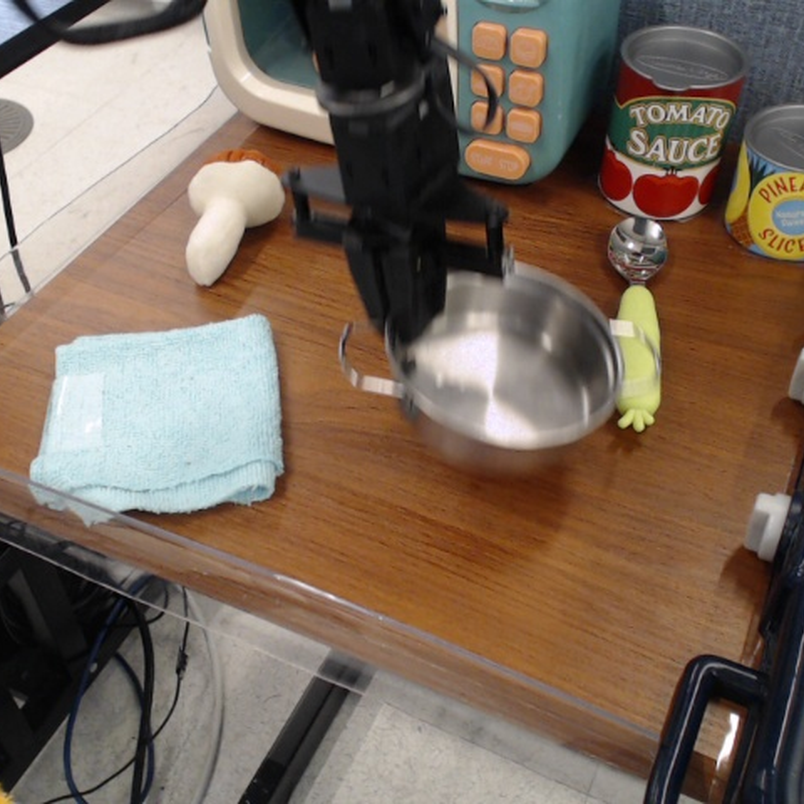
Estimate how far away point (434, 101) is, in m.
0.387
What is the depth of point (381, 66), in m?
0.353
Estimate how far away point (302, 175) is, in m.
0.416
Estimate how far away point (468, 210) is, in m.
0.378
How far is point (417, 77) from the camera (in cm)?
36.4
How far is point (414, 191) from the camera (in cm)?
38.9
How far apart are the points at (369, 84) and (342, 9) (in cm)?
2.7
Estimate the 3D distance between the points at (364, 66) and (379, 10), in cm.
2.1
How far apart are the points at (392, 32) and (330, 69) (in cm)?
2.6
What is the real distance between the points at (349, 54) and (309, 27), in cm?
2.1
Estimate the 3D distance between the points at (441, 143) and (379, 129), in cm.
3.8
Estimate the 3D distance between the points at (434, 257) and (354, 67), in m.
0.081
